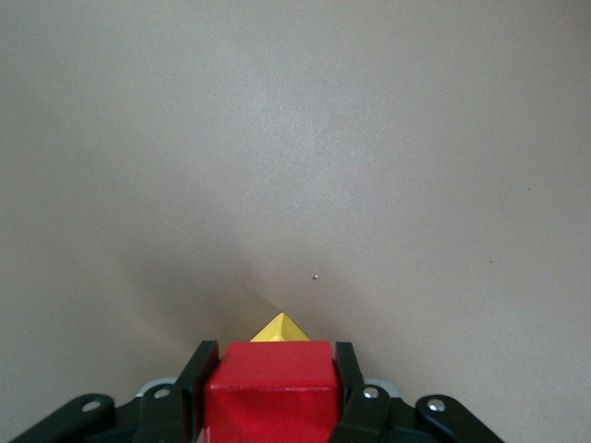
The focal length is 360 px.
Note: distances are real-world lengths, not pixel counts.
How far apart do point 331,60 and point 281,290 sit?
0.15m

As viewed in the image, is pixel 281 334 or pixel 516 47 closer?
pixel 281 334

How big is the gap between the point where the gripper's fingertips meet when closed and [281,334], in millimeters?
41

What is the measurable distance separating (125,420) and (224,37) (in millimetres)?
218

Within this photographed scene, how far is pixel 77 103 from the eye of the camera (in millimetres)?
230

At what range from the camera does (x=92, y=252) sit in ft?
0.76

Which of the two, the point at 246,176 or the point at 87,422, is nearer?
the point at 87,422

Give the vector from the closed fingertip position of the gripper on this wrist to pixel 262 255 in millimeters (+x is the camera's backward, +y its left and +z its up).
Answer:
(-67, 13, 43)

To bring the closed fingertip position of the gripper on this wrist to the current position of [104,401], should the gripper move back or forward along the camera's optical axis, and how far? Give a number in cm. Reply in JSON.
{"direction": "back", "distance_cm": 5.7}

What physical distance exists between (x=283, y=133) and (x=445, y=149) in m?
0.10

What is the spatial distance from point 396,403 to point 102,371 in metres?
0.20

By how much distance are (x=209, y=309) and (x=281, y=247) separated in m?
0.06

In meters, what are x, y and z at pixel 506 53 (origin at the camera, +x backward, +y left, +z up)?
(-0.228, -0.134, 0.111)

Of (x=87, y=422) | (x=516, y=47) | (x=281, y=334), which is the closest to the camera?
(x=87, y=422)

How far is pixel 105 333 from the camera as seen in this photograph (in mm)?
233

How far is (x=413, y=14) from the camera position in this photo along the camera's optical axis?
0.23 meters

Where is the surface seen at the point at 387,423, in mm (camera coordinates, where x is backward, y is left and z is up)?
(-103, -26, -57)

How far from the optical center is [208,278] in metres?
0.23

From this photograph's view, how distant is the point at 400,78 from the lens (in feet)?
0.75

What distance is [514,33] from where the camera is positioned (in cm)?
22.8

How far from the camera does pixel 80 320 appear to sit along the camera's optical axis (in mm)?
233

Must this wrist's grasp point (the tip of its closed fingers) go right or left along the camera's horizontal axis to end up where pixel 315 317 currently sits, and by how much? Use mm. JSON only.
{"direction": "right", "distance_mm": 21}

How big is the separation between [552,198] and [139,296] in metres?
0.28

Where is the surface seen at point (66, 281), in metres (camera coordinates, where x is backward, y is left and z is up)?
(-0.232, 0.152, -0.037)

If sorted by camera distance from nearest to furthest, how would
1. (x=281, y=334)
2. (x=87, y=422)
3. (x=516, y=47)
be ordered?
(x=87, y=422), (x=281, y=334), (x=516, y=47)

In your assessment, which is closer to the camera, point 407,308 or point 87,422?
point 87,422

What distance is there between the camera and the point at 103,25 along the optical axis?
0.754ft
